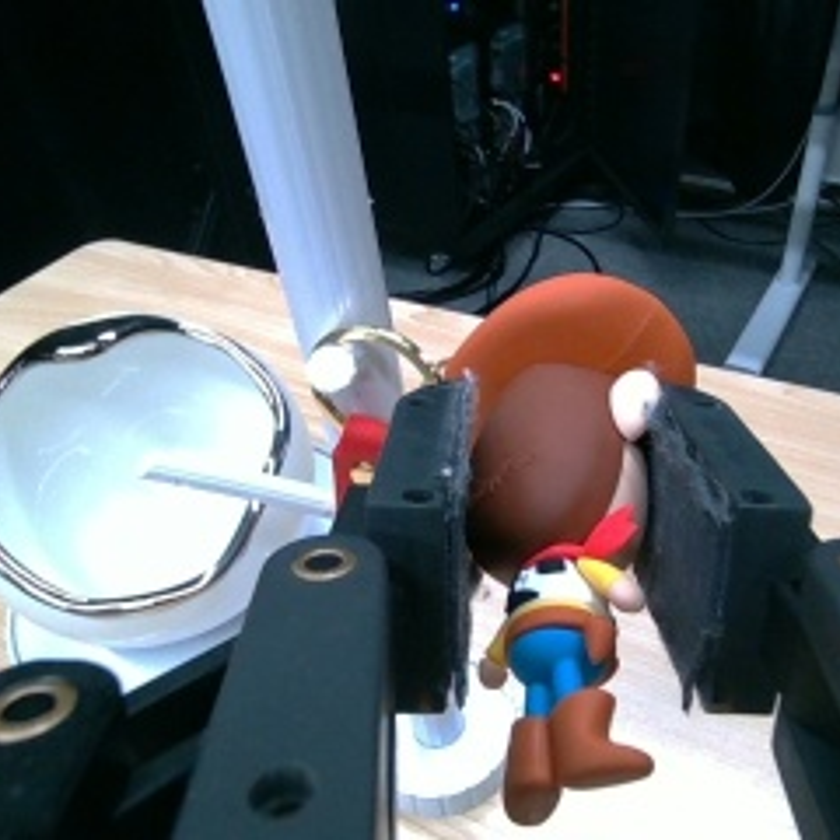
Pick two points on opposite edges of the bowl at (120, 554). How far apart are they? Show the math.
Real span ≈ 12.5 cm
Edges: (29, 617), (233, 341)
Span in pixels = √((233 - 29)² + (617 - 341)²) = 343 px
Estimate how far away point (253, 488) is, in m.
0.184
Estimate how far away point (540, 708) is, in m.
0.080
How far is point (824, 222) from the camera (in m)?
1.827
